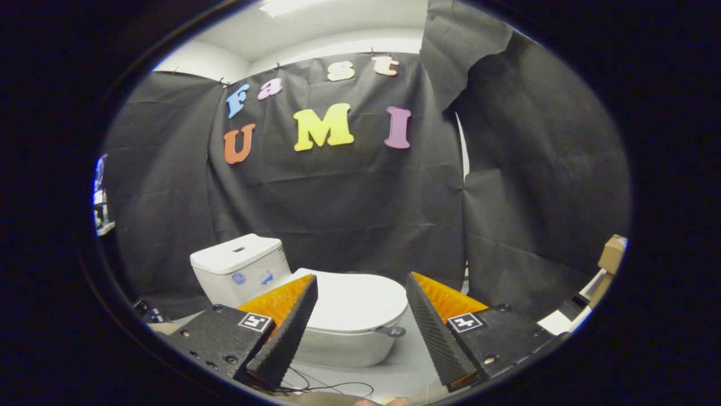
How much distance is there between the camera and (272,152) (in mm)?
1104

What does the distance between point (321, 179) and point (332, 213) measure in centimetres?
26.2

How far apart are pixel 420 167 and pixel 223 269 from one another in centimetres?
111.7

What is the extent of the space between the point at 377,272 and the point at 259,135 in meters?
1.437

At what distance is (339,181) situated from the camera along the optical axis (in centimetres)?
110.2

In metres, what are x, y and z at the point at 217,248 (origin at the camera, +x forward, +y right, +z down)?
(0.510, -0.582, 0.193)

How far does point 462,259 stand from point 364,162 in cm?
90.7

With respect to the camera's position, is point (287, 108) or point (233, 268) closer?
point (233, 268)

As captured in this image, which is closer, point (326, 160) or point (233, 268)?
point (233, 268)

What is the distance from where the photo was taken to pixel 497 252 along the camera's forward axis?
0.641m

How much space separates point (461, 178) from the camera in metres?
0.915

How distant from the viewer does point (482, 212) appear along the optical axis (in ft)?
2.549

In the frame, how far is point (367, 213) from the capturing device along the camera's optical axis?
112.7cm

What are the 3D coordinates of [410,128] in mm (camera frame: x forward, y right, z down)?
(1021, 284, -551)

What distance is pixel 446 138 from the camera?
0.927m

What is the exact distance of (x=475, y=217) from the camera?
2.703ft

